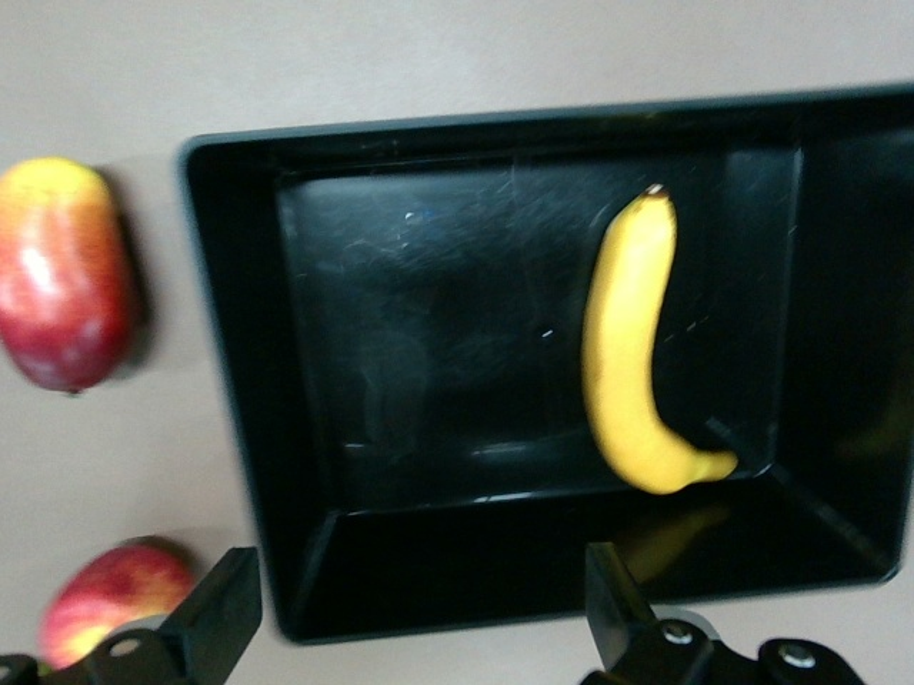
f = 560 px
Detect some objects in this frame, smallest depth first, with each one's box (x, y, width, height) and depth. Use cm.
red apple: [0, 157, 139, 235], 26.9 cm
yellow banana: [581, 186, 156, 308], 29.4 cm
red apple: [40, 542, 154, 126], 32.6 cm
black plastic tray: [180, 87, 734, 555], 33.0 cm

